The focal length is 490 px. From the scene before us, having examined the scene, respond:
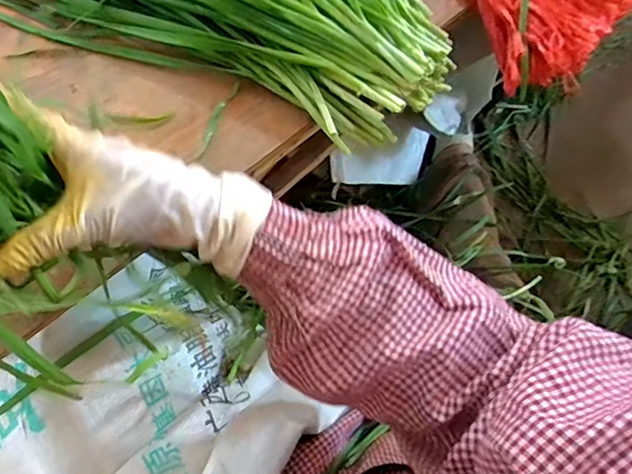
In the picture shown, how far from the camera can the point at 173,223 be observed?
261mm

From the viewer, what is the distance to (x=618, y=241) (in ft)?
3.077

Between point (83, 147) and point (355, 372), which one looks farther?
point (355, 372)

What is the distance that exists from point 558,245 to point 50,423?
84.0 cm

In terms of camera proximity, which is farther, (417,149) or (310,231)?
(417,149)

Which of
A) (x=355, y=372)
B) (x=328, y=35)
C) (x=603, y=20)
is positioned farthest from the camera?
(x=603, y=20)

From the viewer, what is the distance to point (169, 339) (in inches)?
17.94

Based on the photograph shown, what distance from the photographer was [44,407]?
362mm

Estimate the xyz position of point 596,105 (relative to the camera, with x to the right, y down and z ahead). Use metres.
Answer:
(0.513, -0.252, 1.035)

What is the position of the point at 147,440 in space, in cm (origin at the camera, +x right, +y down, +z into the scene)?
(-13.8, 16.4, 38.4)

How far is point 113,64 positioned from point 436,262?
318 mm

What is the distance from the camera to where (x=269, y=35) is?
41.2 cm

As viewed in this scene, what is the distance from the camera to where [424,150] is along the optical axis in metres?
0.849

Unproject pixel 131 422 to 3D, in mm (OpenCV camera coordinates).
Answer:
(-152, 151, 387)

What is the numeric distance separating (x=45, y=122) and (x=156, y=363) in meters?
0.254

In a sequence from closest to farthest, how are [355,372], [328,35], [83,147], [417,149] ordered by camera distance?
1. [83,147]
2. [355,372]
3. [328,35]
4. [417,149]

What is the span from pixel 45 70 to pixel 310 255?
11.73 inches

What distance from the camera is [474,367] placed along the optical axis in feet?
0.986

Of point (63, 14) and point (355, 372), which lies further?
point (63, 14)

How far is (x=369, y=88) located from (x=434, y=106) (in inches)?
12.43

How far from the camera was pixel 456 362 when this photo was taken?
29.1 cm

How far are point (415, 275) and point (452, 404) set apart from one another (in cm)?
7.2

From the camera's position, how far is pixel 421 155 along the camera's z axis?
848 mm
